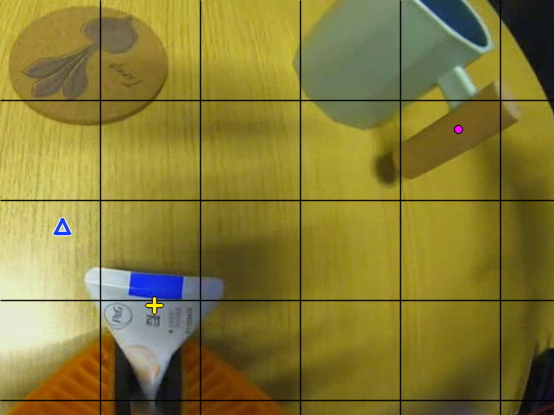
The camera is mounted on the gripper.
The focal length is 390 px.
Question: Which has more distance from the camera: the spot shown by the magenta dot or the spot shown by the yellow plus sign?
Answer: The spot shown by the magenta dot.

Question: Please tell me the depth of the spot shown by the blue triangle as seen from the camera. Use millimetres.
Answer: About 148 mm.

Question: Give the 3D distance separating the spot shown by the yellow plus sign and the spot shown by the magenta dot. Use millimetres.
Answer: About 159 mm.

